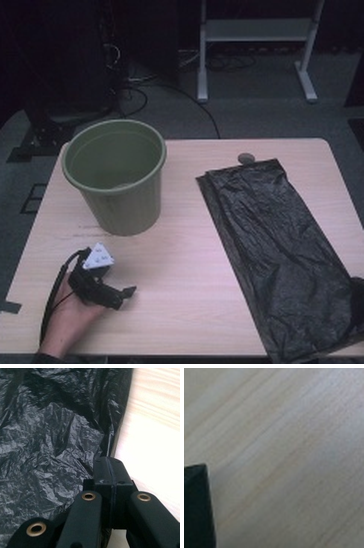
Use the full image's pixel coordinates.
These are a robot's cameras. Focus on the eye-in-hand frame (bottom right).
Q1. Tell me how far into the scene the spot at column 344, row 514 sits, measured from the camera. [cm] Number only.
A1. 9.8

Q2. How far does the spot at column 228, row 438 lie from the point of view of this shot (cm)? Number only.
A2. 11.6

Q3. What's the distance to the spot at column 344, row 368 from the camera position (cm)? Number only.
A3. 11.9

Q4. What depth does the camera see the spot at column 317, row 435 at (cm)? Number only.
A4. 11.1

